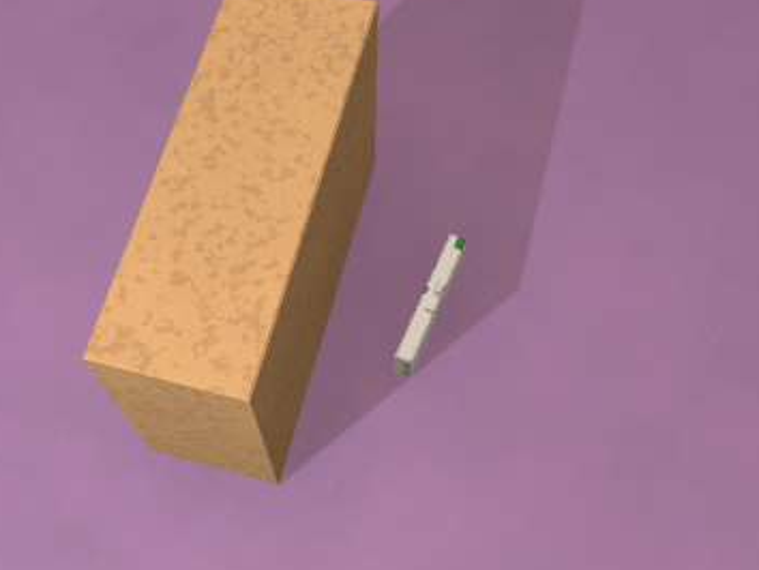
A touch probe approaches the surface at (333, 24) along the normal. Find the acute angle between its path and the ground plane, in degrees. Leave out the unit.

90

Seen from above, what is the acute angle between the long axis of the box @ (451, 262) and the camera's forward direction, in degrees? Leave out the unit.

21

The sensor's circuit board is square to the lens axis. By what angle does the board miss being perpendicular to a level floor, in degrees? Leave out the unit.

65

